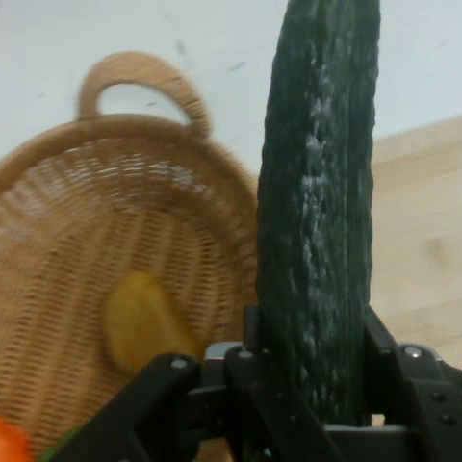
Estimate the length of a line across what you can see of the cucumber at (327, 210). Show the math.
Real size: about 3.0 cm
Opposite edges: (259, 209), (371, 212)
Size in pixels = sqrt((371 - 259)^2 + (212 - 209)^2) = 112 px
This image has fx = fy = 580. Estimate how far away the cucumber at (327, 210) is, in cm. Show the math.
Depth = focal length * real size / size in pixels = 580 * 3.0 / 112 = 15.5 cm
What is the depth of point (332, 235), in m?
0.15
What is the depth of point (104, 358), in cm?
44.4
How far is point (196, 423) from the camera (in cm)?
13.2
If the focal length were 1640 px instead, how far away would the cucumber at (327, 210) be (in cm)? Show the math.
Depth = focal length * real size / size in pixels = 1640 * 3.0 / 112 = 43.9 cm
